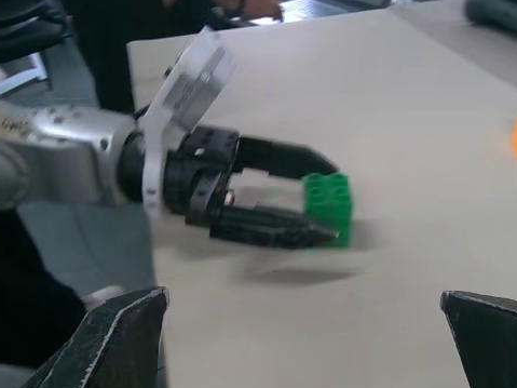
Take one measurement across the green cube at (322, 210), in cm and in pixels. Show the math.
True size ≈ 2.9 cm
Opposite edges: (304, 212), (352, 209)
Apparent size = sqrt((352 - 304)^2 + (212 - 209)^2) = 48 px
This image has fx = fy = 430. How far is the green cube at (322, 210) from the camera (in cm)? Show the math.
Distance = focal length * true size / apparent size = 430 * 2.9 / 48 = 26.0 cm
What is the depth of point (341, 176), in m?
0.280
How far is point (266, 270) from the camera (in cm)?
27.9
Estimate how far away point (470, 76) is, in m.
0.478
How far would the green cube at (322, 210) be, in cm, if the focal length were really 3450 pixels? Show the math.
Distance = focal length * true size / apparent size = 3450 * 2.9 / 48 = 208.4 cm
